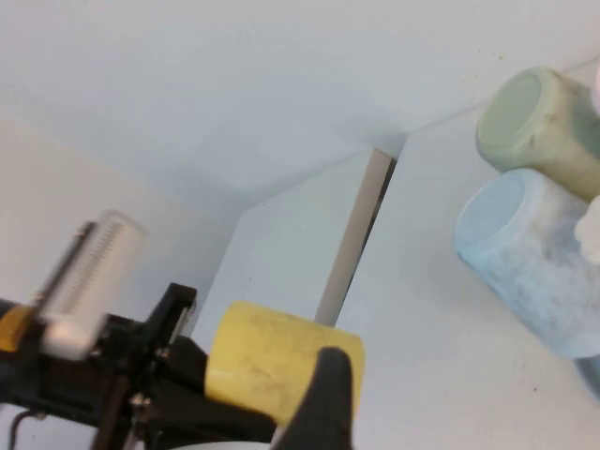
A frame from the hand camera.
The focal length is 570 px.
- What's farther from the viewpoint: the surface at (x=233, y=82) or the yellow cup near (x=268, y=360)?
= surface at (x=233, y=82)
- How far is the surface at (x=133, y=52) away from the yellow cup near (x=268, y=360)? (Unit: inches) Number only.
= 28.5
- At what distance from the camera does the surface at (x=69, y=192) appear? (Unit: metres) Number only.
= 1.415
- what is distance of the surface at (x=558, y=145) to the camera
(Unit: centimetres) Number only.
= 30.6
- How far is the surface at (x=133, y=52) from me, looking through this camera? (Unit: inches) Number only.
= 34.1
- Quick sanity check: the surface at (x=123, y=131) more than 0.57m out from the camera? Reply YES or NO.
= YES.
